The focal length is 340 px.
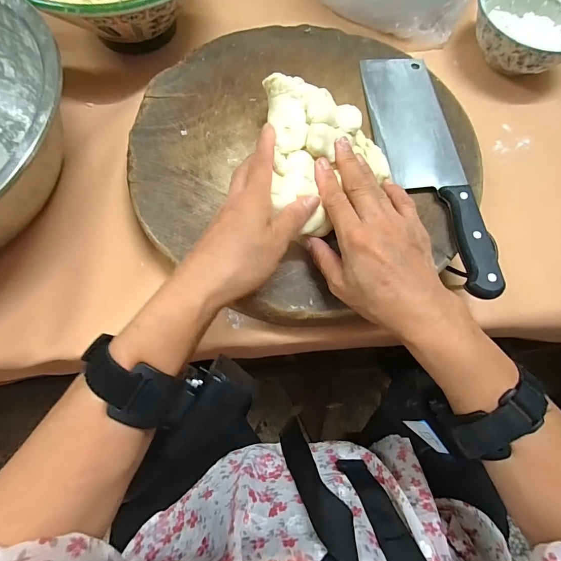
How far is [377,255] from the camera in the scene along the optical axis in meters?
0.238

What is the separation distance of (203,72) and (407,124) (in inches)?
9.11

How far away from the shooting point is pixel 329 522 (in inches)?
10.11

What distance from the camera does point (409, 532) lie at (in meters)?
0.279

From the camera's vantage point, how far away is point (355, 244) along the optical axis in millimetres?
242

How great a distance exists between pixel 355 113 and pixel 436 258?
0.149 m

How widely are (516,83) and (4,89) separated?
0.628 m

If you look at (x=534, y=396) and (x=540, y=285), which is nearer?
(x=534, y=396)

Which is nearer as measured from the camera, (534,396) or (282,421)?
(534,396)

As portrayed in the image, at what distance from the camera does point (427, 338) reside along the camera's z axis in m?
0.233

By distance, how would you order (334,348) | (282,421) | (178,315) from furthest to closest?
(282,421) > (334,348) > (178,315)

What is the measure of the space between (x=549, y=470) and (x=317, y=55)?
17.44 inches

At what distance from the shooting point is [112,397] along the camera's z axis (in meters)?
0.215

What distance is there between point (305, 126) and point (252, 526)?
0.335m

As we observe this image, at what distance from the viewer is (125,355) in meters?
0.215

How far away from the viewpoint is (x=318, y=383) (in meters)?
1.016

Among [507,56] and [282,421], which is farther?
[282,421]

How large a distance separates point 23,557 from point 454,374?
0.857ft

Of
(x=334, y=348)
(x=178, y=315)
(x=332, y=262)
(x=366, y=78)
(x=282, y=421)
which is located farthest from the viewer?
(x=282, y=421)

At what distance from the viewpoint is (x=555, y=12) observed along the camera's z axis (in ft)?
1.389

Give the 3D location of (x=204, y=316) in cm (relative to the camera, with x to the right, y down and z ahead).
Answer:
(-4.9, 2.3, 22.6)

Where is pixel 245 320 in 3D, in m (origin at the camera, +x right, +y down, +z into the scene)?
(-0.032, 0.038, 0.329)

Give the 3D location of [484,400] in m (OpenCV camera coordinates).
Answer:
(0.138, 0.081, 0.226)
